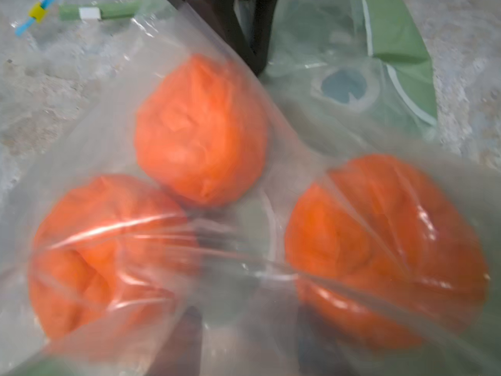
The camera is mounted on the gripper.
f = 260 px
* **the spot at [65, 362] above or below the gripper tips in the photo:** below
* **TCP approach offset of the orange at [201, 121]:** 0.06 metres
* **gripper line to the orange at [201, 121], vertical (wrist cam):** 0.05 metres up
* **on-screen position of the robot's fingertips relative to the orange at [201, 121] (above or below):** below
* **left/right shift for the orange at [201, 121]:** 0.02 metres to the left
